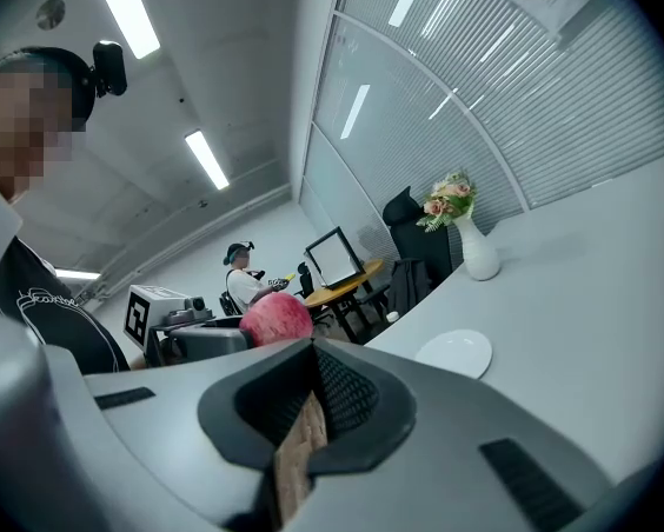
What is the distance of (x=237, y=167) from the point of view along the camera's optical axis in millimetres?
3276

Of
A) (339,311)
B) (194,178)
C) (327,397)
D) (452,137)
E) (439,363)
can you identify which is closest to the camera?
(327,397)

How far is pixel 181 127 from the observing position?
1733 millimetres

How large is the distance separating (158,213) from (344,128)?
14.571 feet

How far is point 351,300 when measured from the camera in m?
2.476

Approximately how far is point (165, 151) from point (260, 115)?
5.918 ft

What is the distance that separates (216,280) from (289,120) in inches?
139.34

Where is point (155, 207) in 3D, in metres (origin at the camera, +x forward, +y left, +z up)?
(2.745, 3.902, 1.246)

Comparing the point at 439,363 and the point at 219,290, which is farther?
the point at 219,290

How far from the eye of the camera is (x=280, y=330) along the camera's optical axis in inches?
5.74

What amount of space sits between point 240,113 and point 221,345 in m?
3.601

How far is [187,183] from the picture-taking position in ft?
9.207

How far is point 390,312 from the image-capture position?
1.149m

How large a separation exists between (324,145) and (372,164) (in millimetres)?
825

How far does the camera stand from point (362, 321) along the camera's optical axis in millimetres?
2357

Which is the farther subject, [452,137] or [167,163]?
[167,163]

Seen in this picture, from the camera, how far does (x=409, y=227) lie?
1.125m

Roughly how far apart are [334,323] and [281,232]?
7.678 ft

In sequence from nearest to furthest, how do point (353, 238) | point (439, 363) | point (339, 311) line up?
point (439, 363), point (339, 311), point (353, 238)

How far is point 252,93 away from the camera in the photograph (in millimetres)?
1899

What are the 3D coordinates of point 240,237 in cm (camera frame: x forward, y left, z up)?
(379.0, 213.0, 66.0)

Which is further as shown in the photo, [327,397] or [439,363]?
[439,363]

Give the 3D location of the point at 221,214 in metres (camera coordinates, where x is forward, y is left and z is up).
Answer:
(3.469, 2.481, 1.141)
